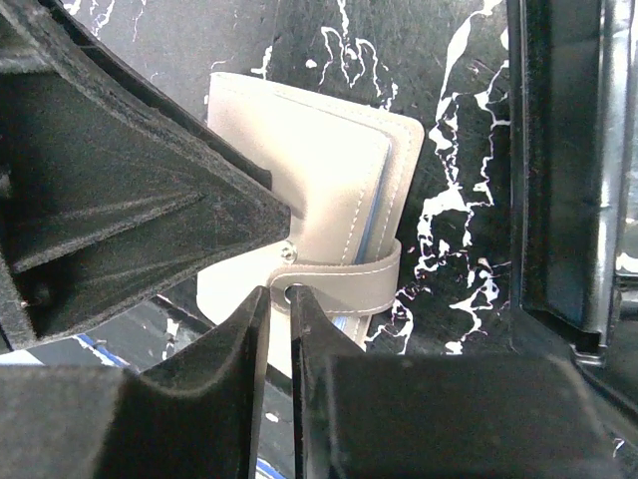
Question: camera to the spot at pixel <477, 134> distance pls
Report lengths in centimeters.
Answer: 13.5 cm

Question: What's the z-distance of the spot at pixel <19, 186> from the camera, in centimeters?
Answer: 8.9 cm

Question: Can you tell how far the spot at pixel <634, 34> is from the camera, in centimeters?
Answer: 7.8 cm

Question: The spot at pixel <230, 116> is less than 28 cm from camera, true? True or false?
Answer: true

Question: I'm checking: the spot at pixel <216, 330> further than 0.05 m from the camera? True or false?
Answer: true

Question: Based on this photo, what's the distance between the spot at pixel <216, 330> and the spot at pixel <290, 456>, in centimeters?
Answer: 16.8 cm

